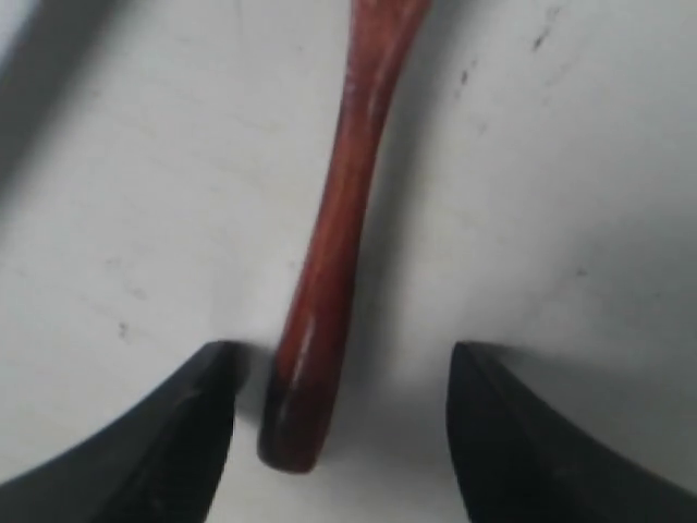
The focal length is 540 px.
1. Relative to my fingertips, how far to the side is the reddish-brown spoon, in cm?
Roughly 0.8 centimetres left for the reddish-brown spoon.
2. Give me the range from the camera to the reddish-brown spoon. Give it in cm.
11.0 centimetres.
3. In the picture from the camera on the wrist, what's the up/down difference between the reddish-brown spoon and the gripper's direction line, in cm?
Moving 0.8 centimetres up aligns it.
